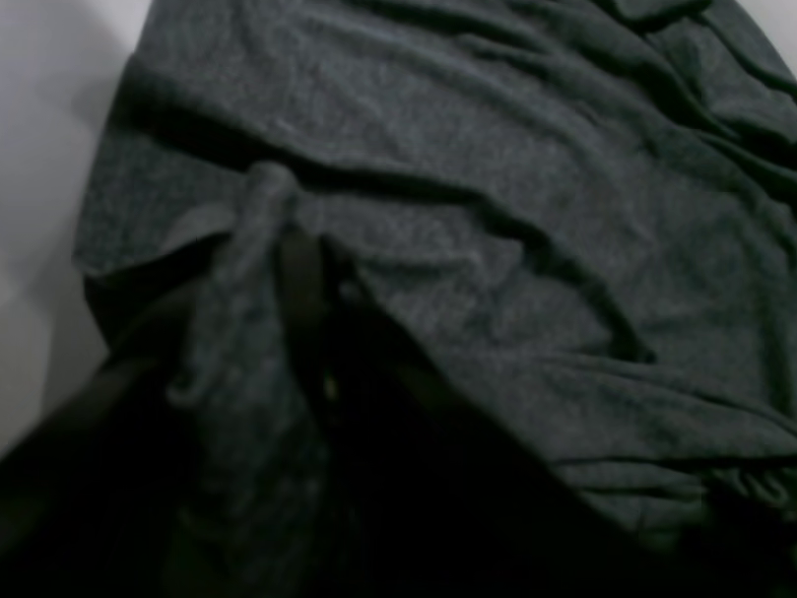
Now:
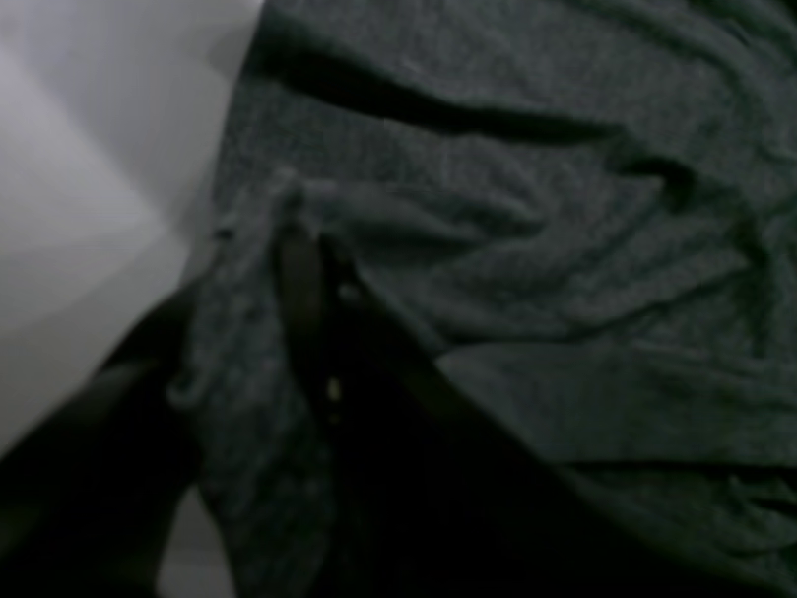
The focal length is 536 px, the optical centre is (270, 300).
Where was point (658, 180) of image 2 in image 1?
[518, 243]
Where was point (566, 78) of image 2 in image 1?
[434, 146]
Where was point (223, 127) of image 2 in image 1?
[83, 179]
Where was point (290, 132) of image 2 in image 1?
[157, 187]
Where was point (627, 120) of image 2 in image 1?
[490, 188]
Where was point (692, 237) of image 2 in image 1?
[551, 300]
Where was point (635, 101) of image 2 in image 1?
[497, 171]
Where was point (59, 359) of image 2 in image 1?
out of view
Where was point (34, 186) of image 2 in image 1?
out of view
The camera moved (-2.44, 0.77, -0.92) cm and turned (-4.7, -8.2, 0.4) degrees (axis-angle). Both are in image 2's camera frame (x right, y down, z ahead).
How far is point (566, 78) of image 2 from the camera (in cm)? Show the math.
Match in image 1: (434, 146)
Lens distortion: small
Corrected for the turn = (434, 146) rotated by (4.7, 8.2, -0.4) degrees = (527, 85)
Shift in x = 527 - 566 = -39 px
Pixels from centre = 527 - 270 = 257 px
Depth = (focal length · move right - pixels from centre · move ahead) / shift = (536 · (-2.44) - 257 · (-0.92)) / (-39) = (-1307.84 - (-236.44)) / (-39) = -1071.4 / (-39) = 27.5 cm
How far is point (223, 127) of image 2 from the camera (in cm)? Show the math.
Match in image 1: (83, 179)
Lens distortion: small
Corrected for the turn = (83, 179) rotated by (4.7, 8.2, -0.4) degrees = (162, 138)
Shift in x = 162 - 223 = -61 px
Pixels from centre = 162 - 270 = -108 px
Depth = (focal length · move right - pixels from centre · move ahead) / shift = (536 · (-2.44) - (-108) · (-0.92)) / (-61) = (-1307.84 - 99.36) / (-61) = -1407.2 / (-61) = 23.1 cm
